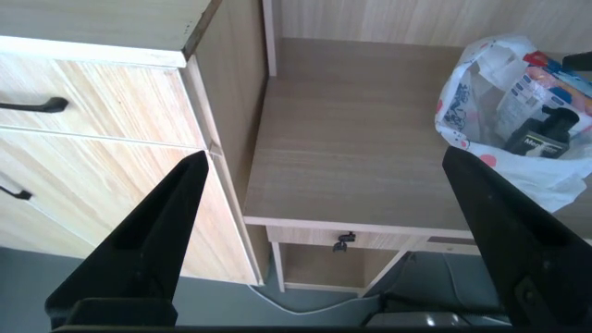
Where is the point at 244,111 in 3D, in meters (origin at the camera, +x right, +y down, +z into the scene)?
(-0.081, -0.101, 0.513)

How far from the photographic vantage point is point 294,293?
1.07 metres

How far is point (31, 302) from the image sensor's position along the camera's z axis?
1043 millimetres

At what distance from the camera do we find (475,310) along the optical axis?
1049 mm

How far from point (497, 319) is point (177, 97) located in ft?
4.06

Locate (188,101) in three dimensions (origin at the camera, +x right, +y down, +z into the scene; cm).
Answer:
(-11.2, -7.5, 32.6)

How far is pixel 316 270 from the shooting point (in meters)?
1.01

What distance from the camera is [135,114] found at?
0.36 meters

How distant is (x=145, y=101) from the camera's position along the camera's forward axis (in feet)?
1.10

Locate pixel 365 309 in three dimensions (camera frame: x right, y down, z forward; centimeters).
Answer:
(25.0, 47.3, 104.4)

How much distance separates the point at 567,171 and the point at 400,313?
2.562 ft

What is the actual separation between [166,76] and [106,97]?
92 millimetres

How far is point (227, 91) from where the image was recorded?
411 millimetres

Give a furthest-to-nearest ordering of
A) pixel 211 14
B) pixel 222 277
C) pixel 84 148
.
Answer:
1. pixel 222 277
2. pixel 84 148
3. pixel 211 14

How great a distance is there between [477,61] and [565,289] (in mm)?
629

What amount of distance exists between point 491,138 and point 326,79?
33.6cm

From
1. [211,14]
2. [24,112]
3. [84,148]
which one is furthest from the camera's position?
[84,148]

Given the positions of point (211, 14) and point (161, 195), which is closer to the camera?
point (161, 195)

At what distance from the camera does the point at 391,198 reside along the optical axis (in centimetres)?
49.1

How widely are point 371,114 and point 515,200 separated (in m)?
0.52

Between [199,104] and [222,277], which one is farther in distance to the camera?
[222,277]

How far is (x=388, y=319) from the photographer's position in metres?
1.03

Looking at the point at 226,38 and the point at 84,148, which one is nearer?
the point at 226,38
